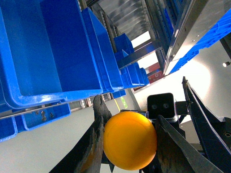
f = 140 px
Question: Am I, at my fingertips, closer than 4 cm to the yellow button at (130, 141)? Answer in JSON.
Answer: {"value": true}

